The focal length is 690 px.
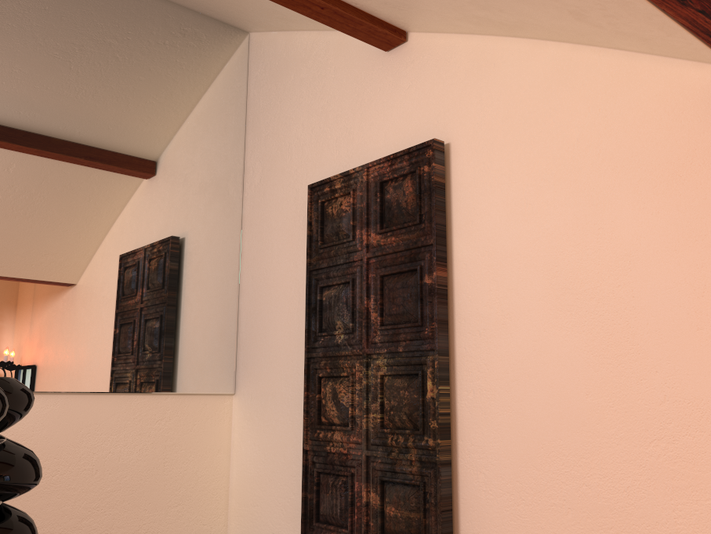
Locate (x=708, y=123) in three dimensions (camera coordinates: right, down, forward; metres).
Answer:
(0.80, -0.32, 1.58)

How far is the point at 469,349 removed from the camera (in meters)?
1.99

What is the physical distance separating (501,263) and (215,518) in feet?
5.41

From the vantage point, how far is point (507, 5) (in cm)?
173

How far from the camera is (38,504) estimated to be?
2.37 m

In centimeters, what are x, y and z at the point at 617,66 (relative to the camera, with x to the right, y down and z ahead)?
(67, -51, 178)

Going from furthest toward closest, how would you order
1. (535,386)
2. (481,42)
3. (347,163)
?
(347,163) → (481,42) → (535,386)

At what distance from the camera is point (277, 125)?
2.97 meters

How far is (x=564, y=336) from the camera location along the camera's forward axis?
176 centimetres

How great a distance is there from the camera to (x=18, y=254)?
2426 millimetres

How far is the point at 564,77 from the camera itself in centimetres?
190

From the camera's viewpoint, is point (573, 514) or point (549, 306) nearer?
point (573, 514)

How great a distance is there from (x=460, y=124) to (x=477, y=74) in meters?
0.16

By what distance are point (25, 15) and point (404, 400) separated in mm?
2004

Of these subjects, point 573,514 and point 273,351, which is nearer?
point 573,514

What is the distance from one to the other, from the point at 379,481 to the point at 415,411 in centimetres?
26

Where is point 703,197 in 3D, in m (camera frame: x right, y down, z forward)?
(0.77, -0.16, 1.55)

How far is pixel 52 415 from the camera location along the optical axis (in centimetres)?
243

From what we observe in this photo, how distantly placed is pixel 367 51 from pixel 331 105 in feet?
0.81

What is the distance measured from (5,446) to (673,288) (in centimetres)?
138

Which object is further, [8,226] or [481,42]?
[8,226]

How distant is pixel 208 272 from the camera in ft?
9.53

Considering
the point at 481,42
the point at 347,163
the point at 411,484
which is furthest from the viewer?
the point at 347,163
